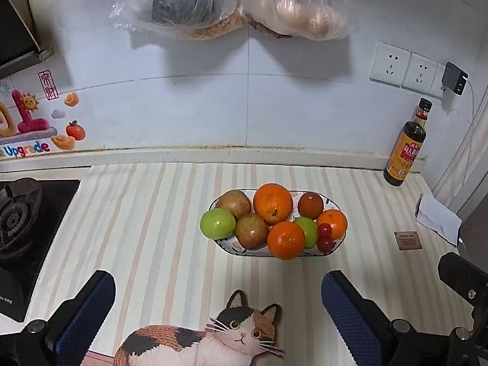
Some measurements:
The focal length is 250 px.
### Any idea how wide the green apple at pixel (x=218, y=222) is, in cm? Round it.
About 6cm, judging by the image.

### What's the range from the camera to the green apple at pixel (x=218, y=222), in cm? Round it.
The green apple at pixel (x=218, y=222) sits about 43cm away.

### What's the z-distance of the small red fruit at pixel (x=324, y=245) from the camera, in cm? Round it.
It's roughly 42cm from the lens.

